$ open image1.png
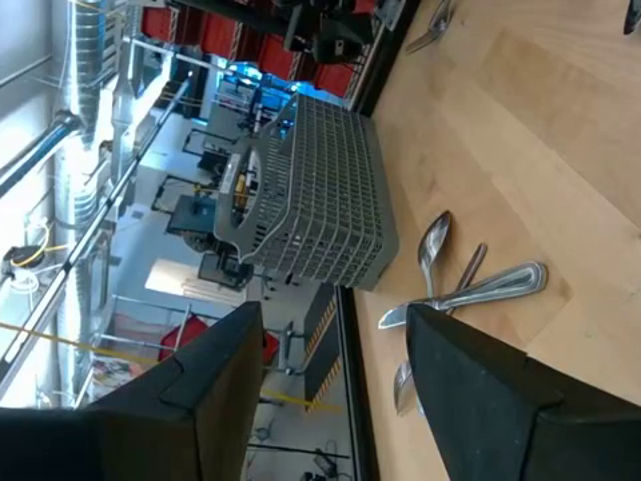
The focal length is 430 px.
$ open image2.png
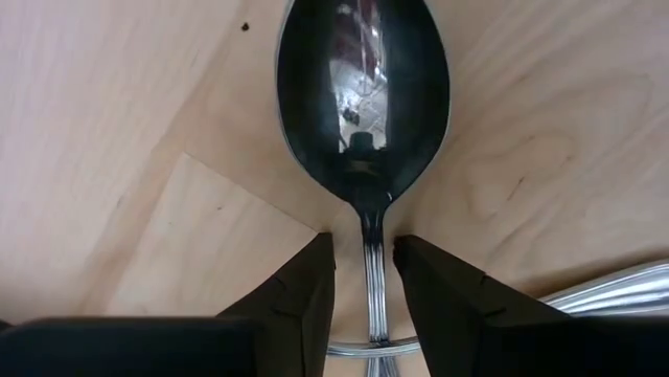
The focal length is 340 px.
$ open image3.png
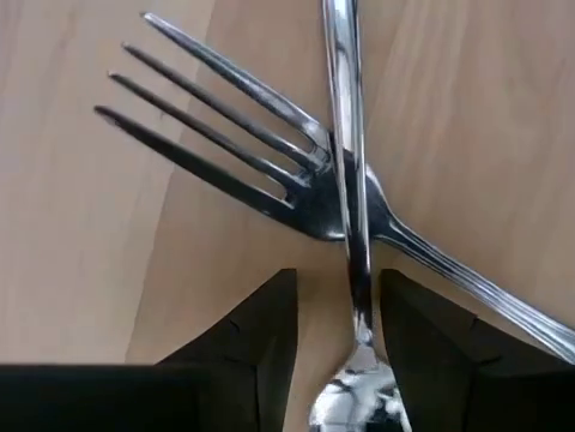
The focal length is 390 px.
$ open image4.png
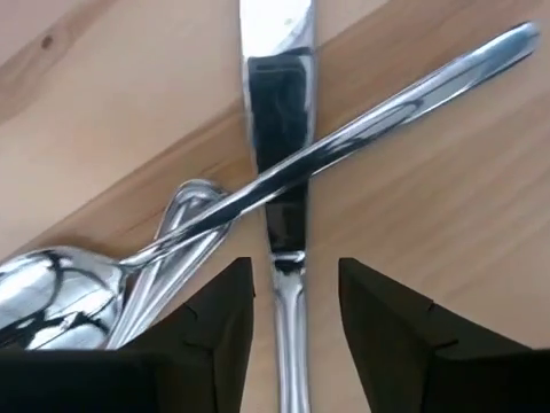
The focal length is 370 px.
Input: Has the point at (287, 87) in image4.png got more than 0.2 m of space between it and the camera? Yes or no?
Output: No.
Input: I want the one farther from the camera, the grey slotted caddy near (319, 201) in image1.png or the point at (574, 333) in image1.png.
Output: The grey slotted caddy near (319, 201) in image1.png.
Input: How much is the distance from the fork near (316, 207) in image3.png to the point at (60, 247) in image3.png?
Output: 0.07 m.
